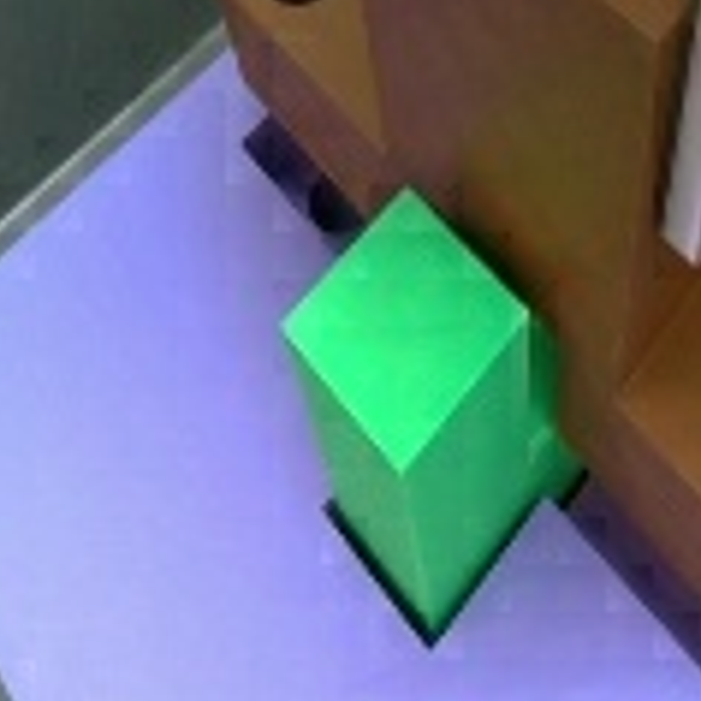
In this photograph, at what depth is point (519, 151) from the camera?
14.1 centimetres

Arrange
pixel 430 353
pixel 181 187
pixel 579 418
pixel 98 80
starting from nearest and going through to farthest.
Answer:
pixel 430 353
pixel 579 418
pixel 181 187
pixel 98 80

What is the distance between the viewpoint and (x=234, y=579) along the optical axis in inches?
8.00

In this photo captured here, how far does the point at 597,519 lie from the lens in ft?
0.702

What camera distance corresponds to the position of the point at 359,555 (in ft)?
0.693

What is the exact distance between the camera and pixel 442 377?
150 millimetres

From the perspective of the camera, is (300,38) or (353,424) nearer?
(353,424)

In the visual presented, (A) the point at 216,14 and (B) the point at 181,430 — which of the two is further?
(A) the point at 216,14

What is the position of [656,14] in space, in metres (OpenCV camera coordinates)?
(0.035, -0.029, 0.102)

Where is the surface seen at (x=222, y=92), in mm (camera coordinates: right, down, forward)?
(-34, -53, 256)

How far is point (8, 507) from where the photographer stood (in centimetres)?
21.7

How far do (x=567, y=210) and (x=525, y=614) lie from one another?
2.98 inches

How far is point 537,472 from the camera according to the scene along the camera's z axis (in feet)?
0.627

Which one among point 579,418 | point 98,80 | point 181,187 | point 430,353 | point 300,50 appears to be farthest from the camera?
point 98,80

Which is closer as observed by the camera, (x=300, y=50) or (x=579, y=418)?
(x=579, y=418)

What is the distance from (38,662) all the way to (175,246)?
78 mm

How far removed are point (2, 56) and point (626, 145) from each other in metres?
0.241

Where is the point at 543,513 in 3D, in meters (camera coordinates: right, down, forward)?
(0.041, 0.026, 0.196)

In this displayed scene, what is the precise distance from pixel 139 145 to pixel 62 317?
41 mm

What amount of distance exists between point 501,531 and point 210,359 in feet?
0.248

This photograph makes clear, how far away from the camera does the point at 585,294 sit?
14.9 centimetres

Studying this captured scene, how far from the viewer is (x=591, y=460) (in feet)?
0.613

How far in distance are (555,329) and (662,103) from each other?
0.061 m
